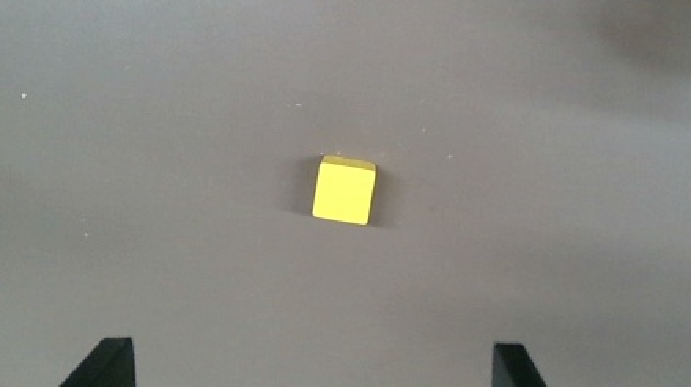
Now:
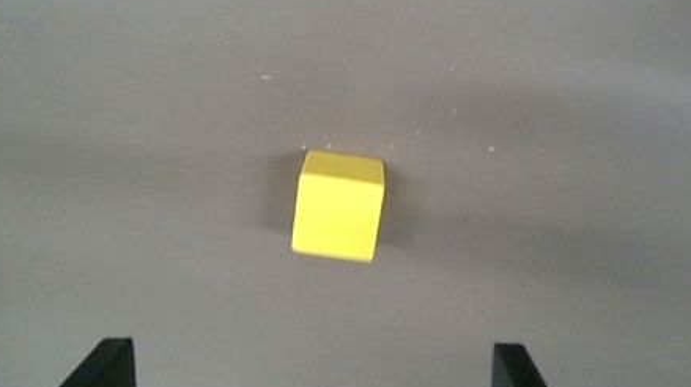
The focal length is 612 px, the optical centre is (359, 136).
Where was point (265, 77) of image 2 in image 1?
[297, 105]
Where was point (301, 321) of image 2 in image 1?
[314, 285]
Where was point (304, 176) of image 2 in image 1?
[320, 169]
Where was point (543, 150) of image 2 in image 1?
[485, 159]
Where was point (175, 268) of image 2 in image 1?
[226, 241]
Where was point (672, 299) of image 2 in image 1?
[584, 273]
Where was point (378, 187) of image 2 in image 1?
[371, 173]
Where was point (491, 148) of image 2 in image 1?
[449, 157]
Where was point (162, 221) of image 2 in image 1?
[220, 205]
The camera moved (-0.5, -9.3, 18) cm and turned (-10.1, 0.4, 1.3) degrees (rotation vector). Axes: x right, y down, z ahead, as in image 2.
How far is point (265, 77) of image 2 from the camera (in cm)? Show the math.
Same point in image 1: (297, 105)
Lens distortion: small
Corrected for the turn = (297, 105) rotated by (10.1, -0.4, -1.3) degrees = (289, -4)
Disparity in y = -4 - 77 = -81 px
Pixels from centre = -4 - 136 = -140 px
Depth = (focal length × move down - pixels from centre × move ahead) / disparity = (612 × (-9.3) - (-140) × 18) / (-81) = (-5691.6 - (-2520)) / (-81) = -3171.6 / (-81) = 39.2 cm
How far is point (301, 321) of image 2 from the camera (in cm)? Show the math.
Same point in image 1: (314, 285)
Lens distortion: small
Corrected for the turn = (314, 285) rotated by (10.1, -0.4, -1.3) degrees = (313, 175)
Disparity in y = 175 - 321 = -146 px
Pixels from centre = 175 - 136 = 39 px
Depth = (focal length × move down - pixels from centre × move ahead) / disparity = (612 × (-9.3) - 39 × 18) / (-146) = (-5691.6 - 702) / (-146) = -6393.6 / (-146) = 43.8 cm
